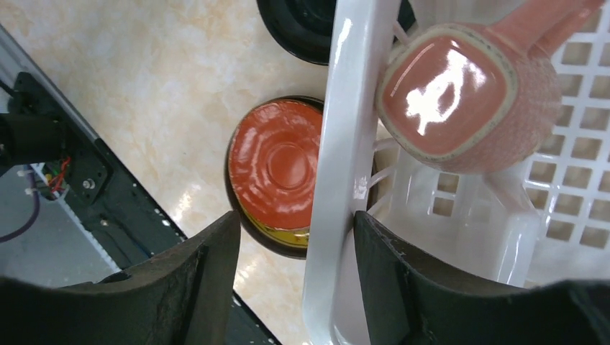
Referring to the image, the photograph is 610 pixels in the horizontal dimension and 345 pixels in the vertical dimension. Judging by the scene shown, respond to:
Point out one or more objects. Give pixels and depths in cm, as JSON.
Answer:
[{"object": "pinkish cup", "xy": [460, 93], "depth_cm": 11.9}]

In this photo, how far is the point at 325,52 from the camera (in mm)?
255

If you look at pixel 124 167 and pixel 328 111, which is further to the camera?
pixel 124 167

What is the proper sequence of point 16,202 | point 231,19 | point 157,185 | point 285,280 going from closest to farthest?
point 231,19 < point 285,280 < point 157,185 < point 16,202

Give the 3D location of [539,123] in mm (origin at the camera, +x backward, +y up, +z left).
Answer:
(-126, 21, -96)

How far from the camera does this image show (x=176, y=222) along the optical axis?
0.37 meters

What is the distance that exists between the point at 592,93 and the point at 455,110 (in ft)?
0.53

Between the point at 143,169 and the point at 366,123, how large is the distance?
33.0cm

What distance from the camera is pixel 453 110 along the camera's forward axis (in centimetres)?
12.2

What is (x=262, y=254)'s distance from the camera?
1.090 feet

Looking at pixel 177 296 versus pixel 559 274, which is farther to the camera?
pixel 559 274

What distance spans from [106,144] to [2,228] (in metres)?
0.30

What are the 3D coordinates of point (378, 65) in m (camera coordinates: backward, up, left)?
(-0.130, 0.046, -0.031)

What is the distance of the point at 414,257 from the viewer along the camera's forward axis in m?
0.09

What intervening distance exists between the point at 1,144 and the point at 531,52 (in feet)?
1.56

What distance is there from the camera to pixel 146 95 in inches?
13.99

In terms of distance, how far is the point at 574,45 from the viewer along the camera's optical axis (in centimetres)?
20.5

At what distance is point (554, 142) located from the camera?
0.722ft
